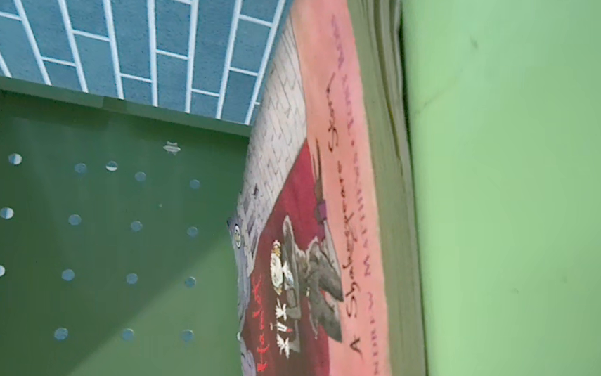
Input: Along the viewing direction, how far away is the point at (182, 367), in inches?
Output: around 10.7 in
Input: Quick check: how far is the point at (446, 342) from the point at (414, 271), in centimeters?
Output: around 1.5 cm
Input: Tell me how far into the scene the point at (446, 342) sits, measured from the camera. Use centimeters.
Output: around 8.1 cm
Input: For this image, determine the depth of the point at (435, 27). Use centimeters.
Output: around 9.1 cm
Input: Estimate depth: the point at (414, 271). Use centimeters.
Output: around 9.1 cm
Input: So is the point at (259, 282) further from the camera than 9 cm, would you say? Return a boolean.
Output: true
